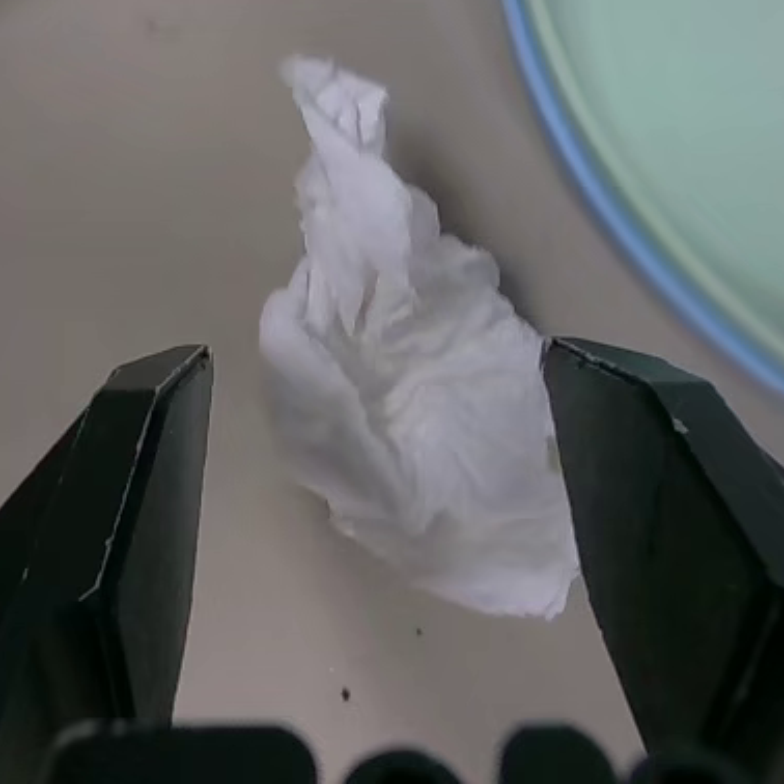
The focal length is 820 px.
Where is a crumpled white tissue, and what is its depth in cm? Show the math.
Location: (407, 390)
Edge pixels: (356, 74), (442, 598)
Apparent span = sqrt((442 - 356)**2 + (598 - 74)**2) = 531 px
Actual span ~ 7.5 cm
Depth = focal length * actual span / apparent span = 820 * 7.5 / 531 = 11.6 cm
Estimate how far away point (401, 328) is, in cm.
11.4
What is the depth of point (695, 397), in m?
0.08
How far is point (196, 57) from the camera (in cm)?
15.2
